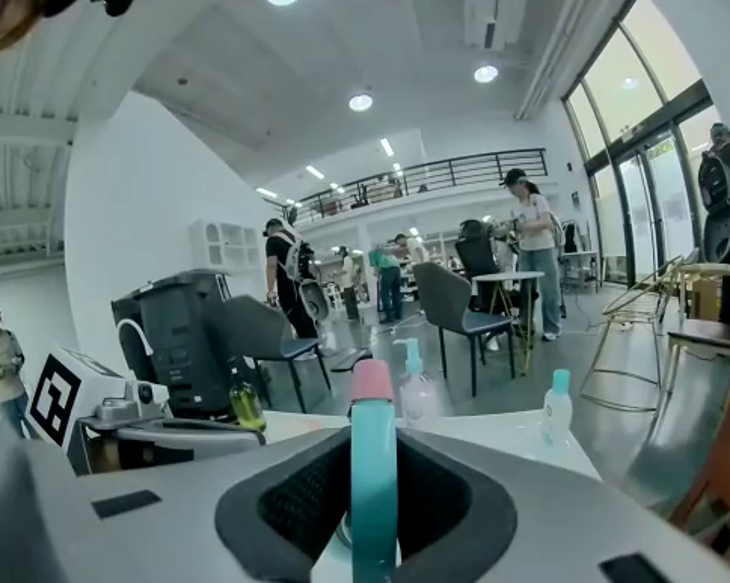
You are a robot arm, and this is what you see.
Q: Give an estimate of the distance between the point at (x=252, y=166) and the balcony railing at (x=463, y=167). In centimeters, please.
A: 563.2 centimeters
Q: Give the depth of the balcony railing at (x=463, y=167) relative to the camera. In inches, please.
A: 198.3 inches
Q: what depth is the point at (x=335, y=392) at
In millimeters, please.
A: 1560 millimeters
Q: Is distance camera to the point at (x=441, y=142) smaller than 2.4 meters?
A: no
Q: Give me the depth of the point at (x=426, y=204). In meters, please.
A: 5.268 meters
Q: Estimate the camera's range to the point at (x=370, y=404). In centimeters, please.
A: 9.0 centimeters
